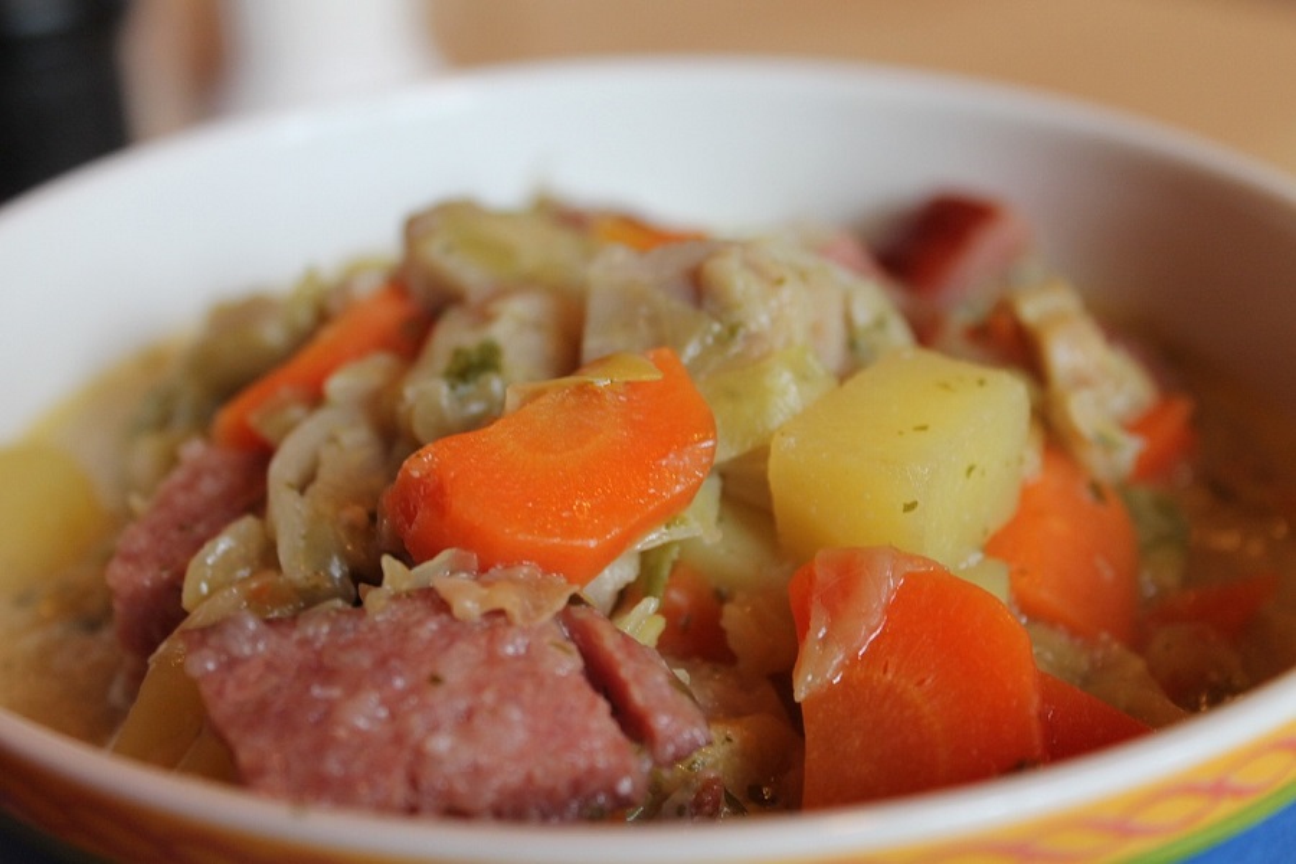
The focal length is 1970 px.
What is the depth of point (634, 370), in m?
0.168
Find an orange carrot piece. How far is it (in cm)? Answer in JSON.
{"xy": [562, 475], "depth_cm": 15.9}
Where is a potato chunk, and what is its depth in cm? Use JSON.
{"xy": [902, 458], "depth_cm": 16.5}
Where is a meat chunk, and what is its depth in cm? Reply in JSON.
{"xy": [415, 714], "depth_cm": 14.0}
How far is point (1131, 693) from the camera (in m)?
0.165
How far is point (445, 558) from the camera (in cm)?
15.4
